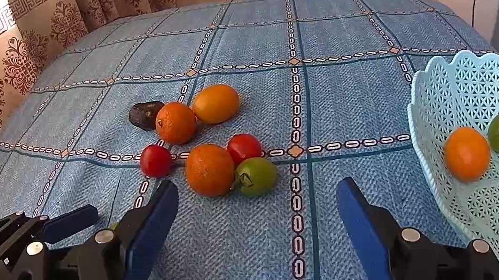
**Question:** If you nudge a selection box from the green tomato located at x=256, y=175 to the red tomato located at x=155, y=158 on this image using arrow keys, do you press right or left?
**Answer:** left

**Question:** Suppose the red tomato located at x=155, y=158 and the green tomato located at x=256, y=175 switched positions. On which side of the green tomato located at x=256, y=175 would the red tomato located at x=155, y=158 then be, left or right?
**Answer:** right

